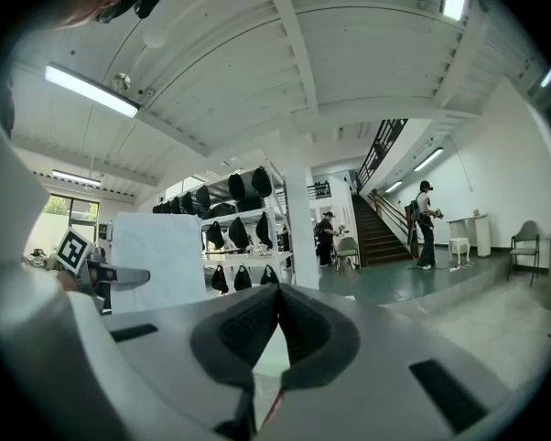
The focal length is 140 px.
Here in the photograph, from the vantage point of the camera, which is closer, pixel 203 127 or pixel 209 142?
pixel 203 127

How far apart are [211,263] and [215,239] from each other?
258mm

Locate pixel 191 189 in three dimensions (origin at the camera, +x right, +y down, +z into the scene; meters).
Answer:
(-0.970, -0.351, 1.442)

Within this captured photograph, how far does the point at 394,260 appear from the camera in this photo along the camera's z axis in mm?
2503

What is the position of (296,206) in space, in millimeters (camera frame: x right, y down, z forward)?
(223, -154, 1476)

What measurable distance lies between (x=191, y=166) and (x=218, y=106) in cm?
136.7

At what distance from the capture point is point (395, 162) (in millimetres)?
2527

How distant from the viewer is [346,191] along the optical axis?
9.725 ft

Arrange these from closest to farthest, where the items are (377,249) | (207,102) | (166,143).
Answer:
(207,102) → (166,143) → (377,249)

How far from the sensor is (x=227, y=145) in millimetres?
1973

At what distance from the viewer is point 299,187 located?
1488 millimetres

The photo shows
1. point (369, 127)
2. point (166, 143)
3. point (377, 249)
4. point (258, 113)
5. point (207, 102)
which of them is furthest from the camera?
point (369, 127)

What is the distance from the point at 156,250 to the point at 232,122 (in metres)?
2.061

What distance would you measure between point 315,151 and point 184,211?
601.5 cm

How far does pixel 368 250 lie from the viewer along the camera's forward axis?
9.498ft

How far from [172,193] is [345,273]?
6.225 m

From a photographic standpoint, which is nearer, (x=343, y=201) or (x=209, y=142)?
(x=209, y=142)

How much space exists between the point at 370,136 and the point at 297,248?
22.439ft

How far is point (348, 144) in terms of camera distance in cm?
536.7

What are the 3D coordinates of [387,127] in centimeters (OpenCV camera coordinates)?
(300.9, -249.4, 264.7)

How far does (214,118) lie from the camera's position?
1.546 m

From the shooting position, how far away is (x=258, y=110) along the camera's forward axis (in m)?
1.524
